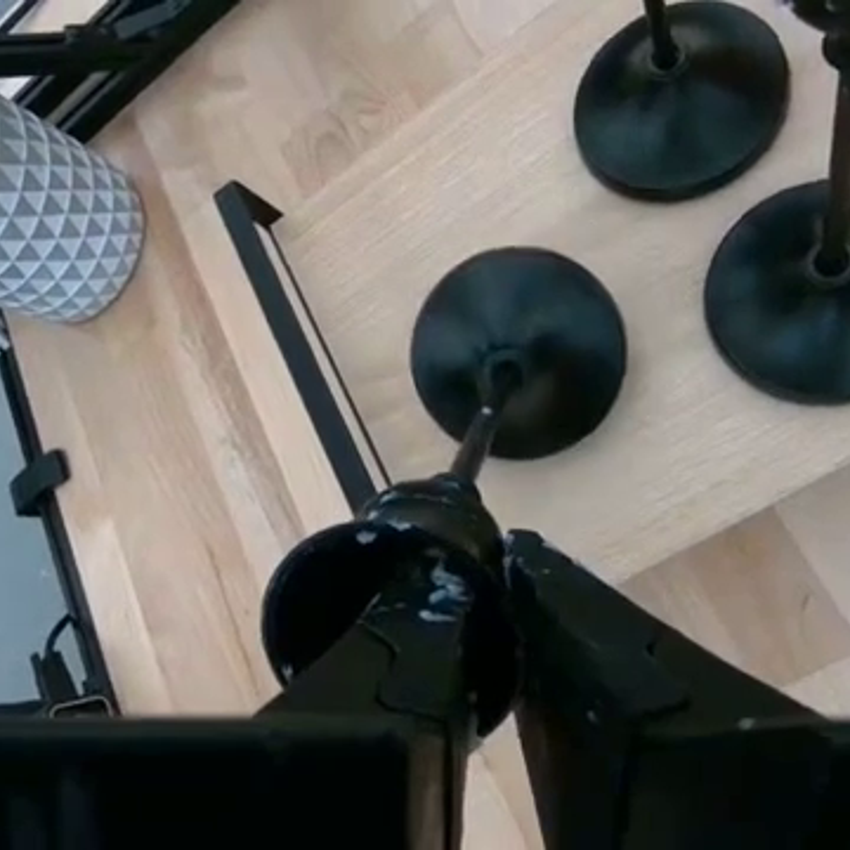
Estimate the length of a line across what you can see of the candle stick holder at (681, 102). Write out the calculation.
Real size ≈ 6.6 cm
Edge pixels: (577, 100), (787, 100)
Size in pixels = 787 − 577 = 210 px
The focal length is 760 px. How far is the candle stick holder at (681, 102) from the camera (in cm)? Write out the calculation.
Distance from the camera = focal length × real size / size in pixels = 760 × 6.6 / 210 = 23.9 cm
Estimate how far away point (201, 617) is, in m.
0.492
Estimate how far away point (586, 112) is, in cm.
26.2
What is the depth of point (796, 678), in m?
0.344
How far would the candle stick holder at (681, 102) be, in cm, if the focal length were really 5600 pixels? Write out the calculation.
Distance from the camera = focal length × real size / size in pixels = 5600 × 6.6 / 210 = 176.0 cm
